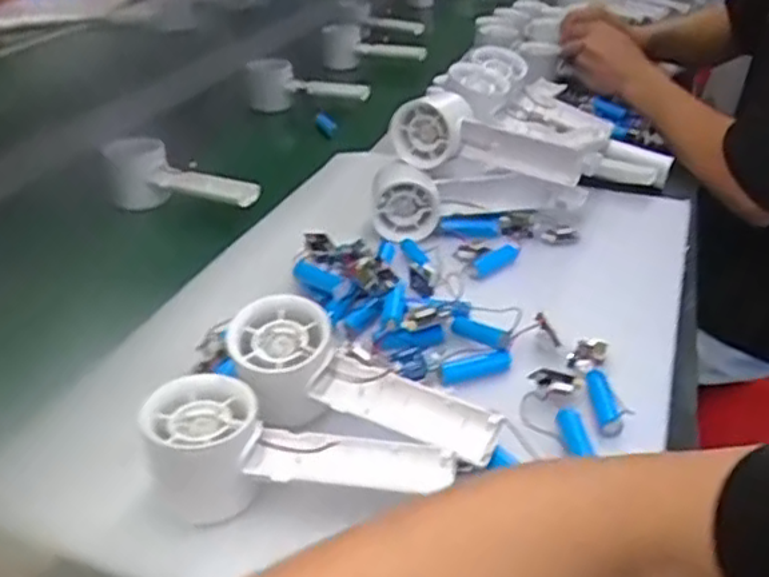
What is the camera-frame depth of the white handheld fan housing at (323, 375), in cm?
44.5
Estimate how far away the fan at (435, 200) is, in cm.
67.4
